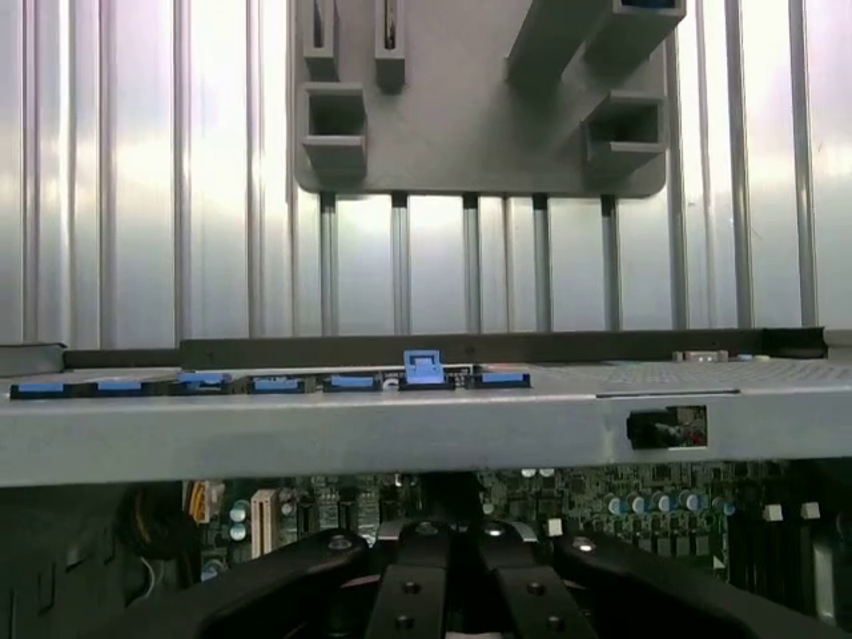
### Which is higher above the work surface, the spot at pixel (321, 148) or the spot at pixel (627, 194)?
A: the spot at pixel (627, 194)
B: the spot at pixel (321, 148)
B

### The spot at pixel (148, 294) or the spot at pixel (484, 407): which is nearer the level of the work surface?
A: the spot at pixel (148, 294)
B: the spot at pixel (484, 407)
A

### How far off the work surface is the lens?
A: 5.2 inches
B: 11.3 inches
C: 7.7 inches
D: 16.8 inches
B

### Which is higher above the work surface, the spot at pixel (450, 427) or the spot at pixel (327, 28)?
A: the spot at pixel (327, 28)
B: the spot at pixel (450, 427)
B

